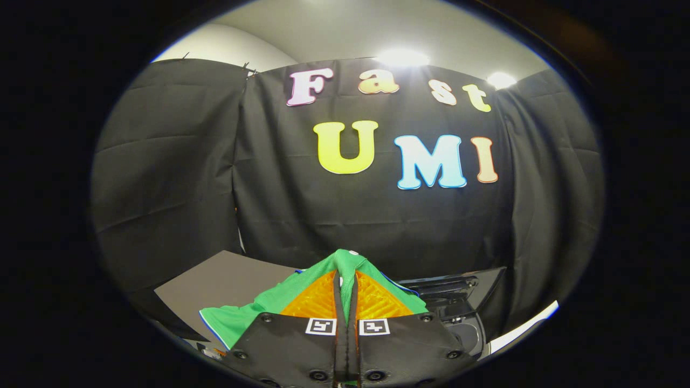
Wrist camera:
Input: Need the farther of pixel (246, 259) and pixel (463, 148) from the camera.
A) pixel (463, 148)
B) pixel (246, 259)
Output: A
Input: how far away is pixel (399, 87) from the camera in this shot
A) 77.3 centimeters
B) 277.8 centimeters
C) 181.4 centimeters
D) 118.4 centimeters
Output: A
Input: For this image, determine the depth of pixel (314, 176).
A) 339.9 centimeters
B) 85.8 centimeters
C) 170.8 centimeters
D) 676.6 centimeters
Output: B
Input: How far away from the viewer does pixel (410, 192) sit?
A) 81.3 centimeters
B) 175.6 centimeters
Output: A
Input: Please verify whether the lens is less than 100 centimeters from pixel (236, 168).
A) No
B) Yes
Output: B
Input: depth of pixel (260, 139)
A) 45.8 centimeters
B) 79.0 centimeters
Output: B
